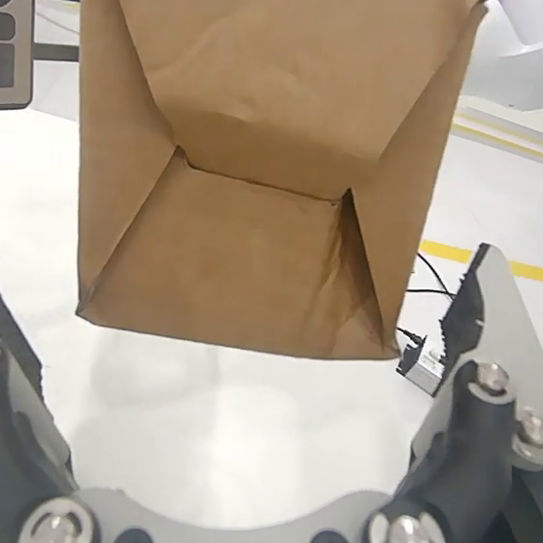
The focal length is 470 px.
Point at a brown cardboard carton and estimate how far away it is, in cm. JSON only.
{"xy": [274, 73], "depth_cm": 8.4}
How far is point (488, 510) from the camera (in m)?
0.07
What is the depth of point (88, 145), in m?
0.10
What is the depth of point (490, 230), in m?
2.18
